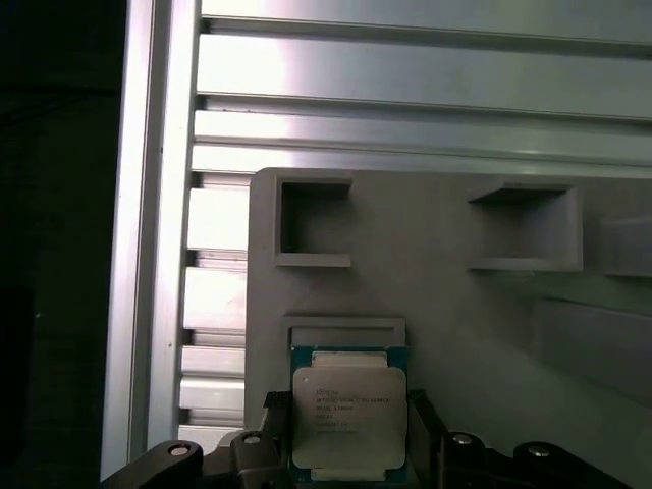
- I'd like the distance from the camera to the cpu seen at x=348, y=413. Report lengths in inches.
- 5.9 inches
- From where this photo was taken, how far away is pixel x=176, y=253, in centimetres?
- 20.3 centimetres
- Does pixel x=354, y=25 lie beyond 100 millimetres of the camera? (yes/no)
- yes
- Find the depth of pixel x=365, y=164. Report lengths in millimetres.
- 207 millimetres
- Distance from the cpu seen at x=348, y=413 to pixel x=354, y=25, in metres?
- 0.185 metres
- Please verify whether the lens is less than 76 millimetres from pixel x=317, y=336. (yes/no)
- no
